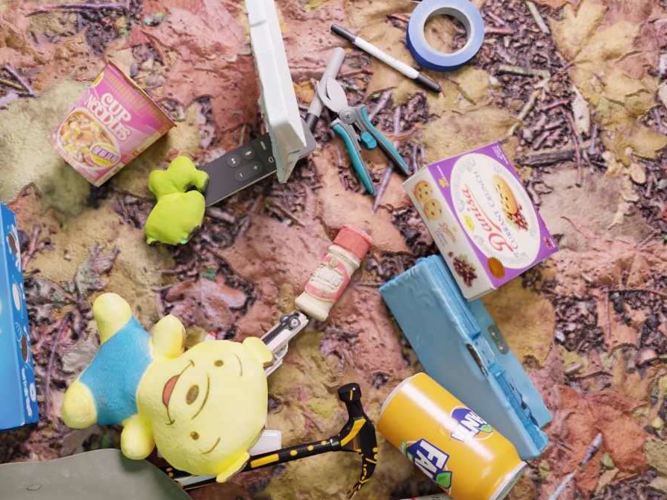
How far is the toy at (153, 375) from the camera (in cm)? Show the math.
Edge pixels: (79, 375), (263, 431)
True size parallel to the image plane ≈ 19.1 cm
Size in the image = √((263 − 79)² + (431 − 375)²) = 192 px
Focal length ≈ 680 px
Distance = focal length × true size / size in the image = 680 × 19.1 / 192 = 67.6 cm
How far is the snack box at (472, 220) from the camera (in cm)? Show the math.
Edge pixels: (443, 159), (510, 280)
True size parallel to the image plane ≈ 15.0 cm
Size in the image = √((510 − 443)² + (280 − 159)²) = 138 px
Distance = focal length × true size / size in the image = 680 × 15.0 / 138 = 73.9 cm
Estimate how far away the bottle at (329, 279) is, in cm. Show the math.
Edge pixels: (361, 229), (306, 315)
True size parallel to the image plane ≈ 11.2 cm
Size in the image = √((361 − 306)² + (315 − 229)²) = 102 px
Distance = focal length × true size / size in the image = 680 × 11.2 / 102 = 74.7 cm
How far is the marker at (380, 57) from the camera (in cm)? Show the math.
Edge pixels: (331, 25), (441, 91)
True size parallel to the image plane ≈ 15.2 cm
Size in the image = √((441 − 331)² + (91 − 25)²) = 128 px
Distance = focal length × true size / size in the image = 680 × 15.2 / 128 = 80.8 cm
